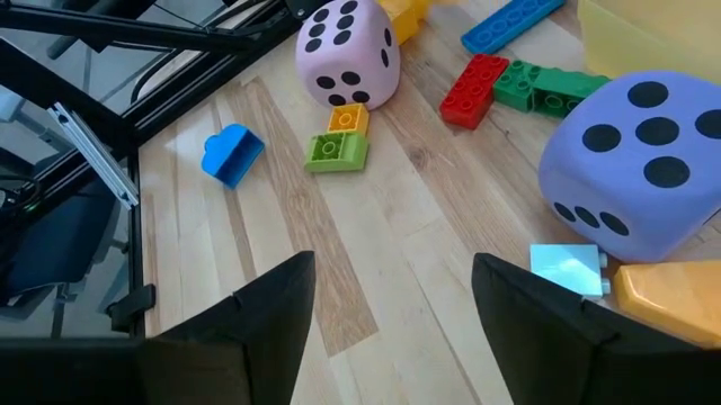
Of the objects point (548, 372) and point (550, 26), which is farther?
point (550, 26)

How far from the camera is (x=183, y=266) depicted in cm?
38.9

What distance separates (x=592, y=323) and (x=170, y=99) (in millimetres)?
577

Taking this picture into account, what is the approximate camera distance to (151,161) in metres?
0.503

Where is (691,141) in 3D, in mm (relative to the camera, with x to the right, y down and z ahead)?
(156, -30, 172)

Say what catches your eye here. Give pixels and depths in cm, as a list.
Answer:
- purple die [642, 169]: 17.5 cm
- green-and-orange block [337, 142]: 35.0 cm
- orange-yellow block [665, 298]: 19.0 cm
- blue block [231, 152]: 38.9 cm
- pink die [346, 51]: 30.8 cm

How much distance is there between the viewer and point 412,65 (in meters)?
0.377

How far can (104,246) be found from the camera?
46.00 inches

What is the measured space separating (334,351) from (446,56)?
0.962 ft

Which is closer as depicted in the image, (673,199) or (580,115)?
(673,199)

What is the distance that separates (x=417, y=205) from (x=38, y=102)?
0.472m

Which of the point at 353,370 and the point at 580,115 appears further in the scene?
the point at 353,370

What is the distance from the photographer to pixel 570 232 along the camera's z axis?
250 millimetres

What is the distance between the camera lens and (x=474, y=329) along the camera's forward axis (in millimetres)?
249

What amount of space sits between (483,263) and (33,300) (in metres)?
1.478

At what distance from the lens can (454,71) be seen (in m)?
0.352

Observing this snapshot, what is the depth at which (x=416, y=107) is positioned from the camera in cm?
35.3

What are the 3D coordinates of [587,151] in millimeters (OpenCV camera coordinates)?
(118, -28, 190)
